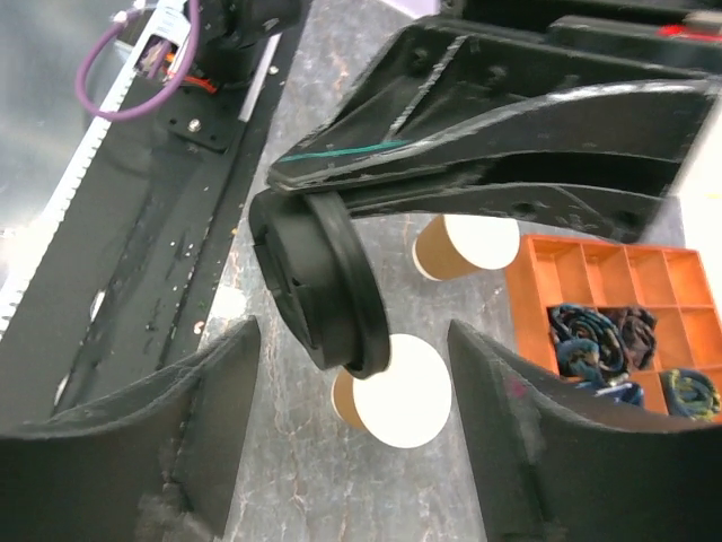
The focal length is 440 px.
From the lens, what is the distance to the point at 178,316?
38.9 cm

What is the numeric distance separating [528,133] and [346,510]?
1.234 feet

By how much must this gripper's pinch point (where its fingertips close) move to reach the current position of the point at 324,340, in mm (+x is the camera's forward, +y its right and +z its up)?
(-10, -9, -1)

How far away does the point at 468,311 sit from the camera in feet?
1.697

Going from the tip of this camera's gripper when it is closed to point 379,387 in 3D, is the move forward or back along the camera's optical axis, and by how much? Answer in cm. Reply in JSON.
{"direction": "forward", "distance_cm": 20.0}

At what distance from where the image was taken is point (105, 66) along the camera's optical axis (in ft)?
1.403

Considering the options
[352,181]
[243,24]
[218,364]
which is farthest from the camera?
[243,24]

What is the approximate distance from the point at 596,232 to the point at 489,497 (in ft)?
0.312

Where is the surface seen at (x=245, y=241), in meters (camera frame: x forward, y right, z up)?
(0.434, -0.112, 0.030)

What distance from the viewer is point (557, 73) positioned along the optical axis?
0.134 m

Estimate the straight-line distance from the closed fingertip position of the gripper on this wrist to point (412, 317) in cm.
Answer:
34.2

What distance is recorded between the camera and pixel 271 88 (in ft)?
1.642

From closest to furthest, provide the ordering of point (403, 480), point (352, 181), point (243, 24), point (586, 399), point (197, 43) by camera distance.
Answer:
point (586, 399) < point (352, 181) < point (243, 24) < point (197, 43) < point (403, 480)

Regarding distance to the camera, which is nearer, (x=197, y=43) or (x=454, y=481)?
(x=197, y=43)

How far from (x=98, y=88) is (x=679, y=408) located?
2.393 ft

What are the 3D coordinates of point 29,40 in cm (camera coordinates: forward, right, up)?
(40.5, -30.5, 21.5)

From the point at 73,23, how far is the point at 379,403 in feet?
1.512

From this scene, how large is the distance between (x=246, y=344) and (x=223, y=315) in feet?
0.951

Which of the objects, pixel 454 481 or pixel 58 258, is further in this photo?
pixel 454 481

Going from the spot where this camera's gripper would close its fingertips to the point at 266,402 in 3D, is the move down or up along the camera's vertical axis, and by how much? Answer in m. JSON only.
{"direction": "down", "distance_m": 0.097}

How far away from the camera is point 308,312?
5.24 inches

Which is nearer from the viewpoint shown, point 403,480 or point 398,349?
point 398,349

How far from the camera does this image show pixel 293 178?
13.2cm

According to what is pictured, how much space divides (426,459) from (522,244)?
270mm

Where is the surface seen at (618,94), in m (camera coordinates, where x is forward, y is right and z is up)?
(0.117, 0.070, 0.048)

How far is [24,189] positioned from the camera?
1.205 feet

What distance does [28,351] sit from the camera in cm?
33.5
